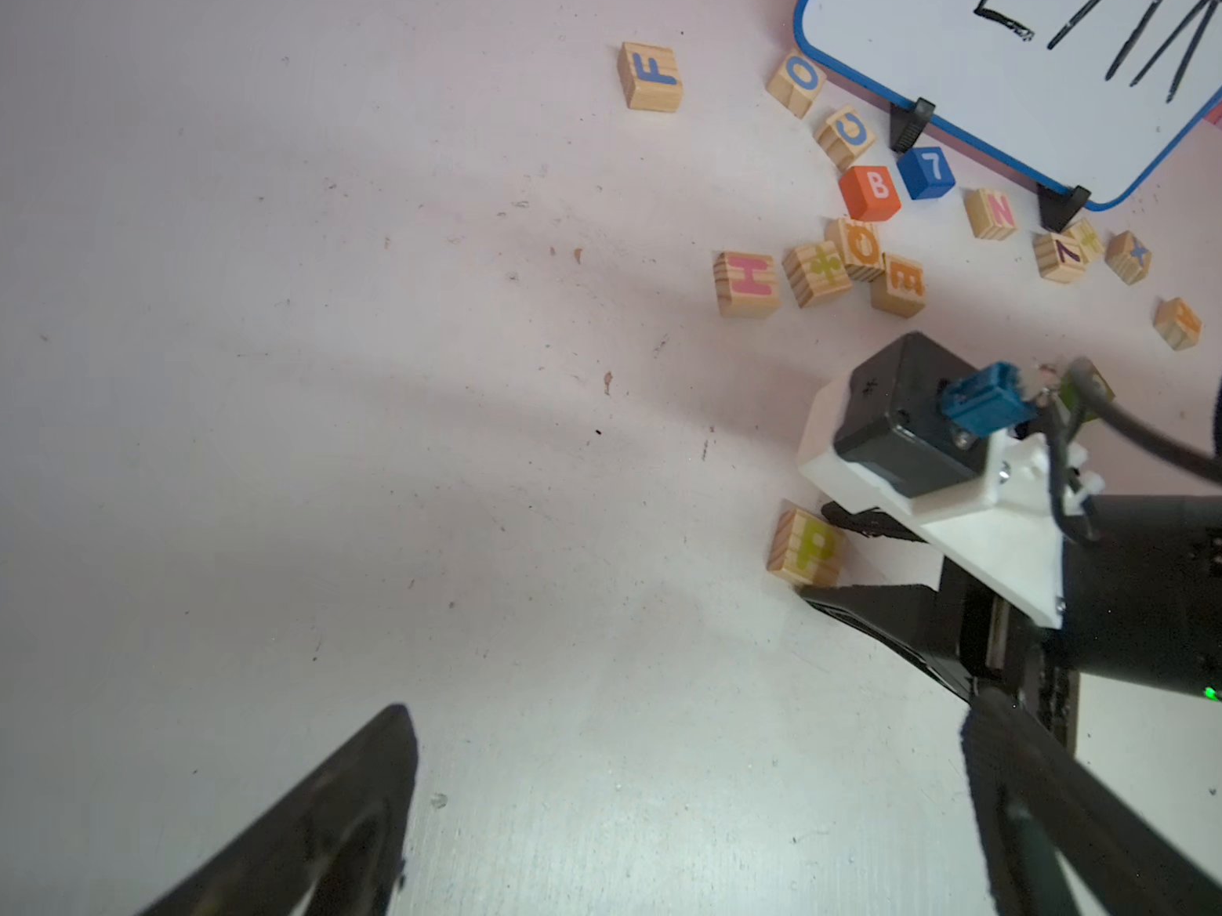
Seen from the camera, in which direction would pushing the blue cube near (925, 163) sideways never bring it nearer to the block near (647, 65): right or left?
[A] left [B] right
B
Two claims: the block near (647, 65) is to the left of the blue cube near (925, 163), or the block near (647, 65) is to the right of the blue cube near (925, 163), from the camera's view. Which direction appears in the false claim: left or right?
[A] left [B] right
B
